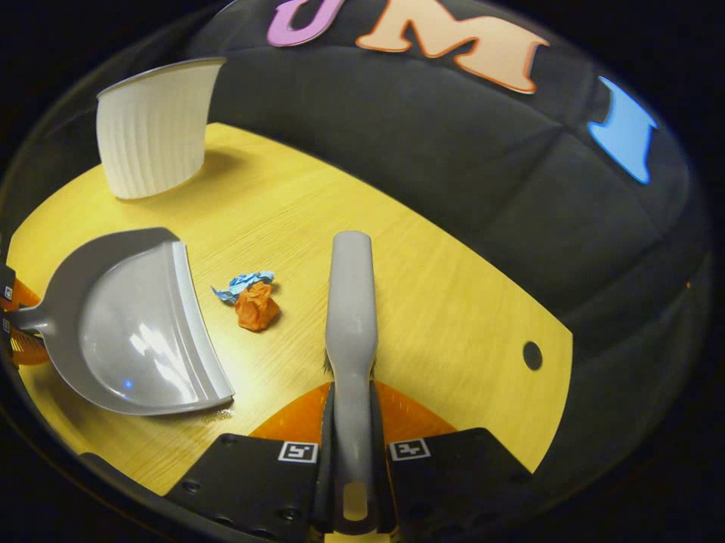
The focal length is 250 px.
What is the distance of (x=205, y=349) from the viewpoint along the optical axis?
0.17 metres

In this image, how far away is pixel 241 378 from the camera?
167 millimetres

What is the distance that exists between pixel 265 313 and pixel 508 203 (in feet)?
1.46

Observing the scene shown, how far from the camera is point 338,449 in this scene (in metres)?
0.08

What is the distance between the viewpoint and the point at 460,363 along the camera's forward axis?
0.25 metres

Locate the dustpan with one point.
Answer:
(132, 329)

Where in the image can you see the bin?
[153,128]

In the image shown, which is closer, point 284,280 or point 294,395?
point 294,395

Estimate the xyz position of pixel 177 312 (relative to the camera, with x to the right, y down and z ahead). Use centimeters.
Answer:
(-17.7, 4.5, 17.8)

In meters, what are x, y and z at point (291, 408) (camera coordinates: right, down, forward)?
(-0.033, 0.076, 0.097)

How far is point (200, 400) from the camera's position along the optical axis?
138 mm

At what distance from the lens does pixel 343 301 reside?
14.7cm

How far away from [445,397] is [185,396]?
251mm

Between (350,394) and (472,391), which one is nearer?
(350,394)

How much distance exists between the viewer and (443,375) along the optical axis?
0.762 ft

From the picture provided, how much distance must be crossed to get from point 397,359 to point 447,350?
0.07 metres

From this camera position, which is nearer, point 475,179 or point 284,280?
point 284,280

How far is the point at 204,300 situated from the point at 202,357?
6.6 centimetres

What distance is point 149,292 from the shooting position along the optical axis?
17.6cm

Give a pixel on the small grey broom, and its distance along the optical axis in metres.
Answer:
(350, 302), 0.147 metres

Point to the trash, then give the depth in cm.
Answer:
(251,298), 18.9 cm
